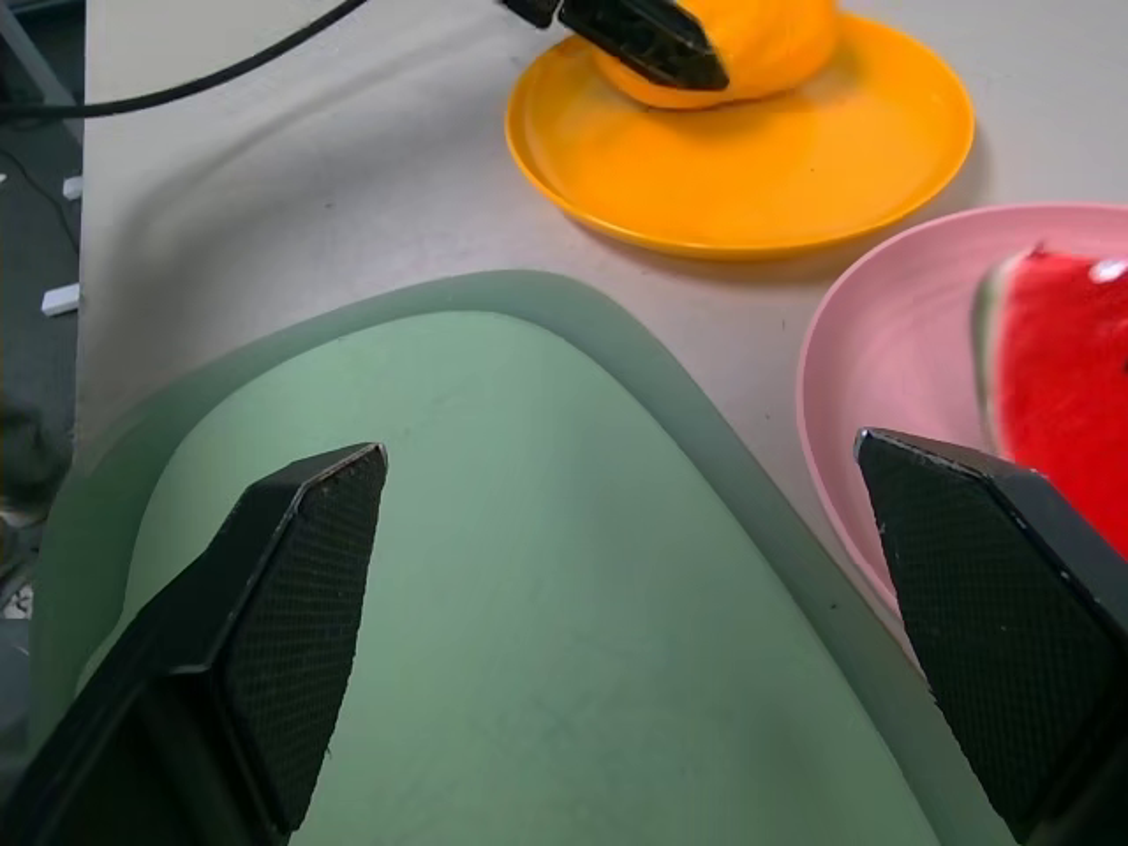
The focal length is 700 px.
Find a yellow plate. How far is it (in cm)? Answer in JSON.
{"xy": [816, 166], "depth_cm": 29.3}
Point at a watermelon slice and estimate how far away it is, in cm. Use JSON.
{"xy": [1051, 309], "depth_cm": 21.7}
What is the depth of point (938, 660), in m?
0.081
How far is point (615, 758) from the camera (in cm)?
16.8
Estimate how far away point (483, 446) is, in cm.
22.4
